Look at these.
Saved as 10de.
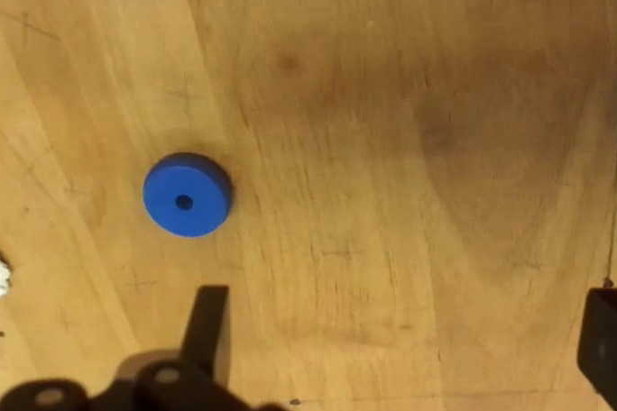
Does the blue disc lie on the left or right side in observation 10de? Left
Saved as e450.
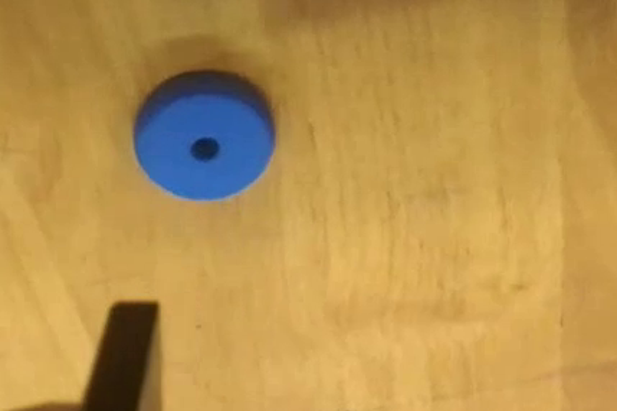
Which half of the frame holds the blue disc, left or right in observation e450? Left
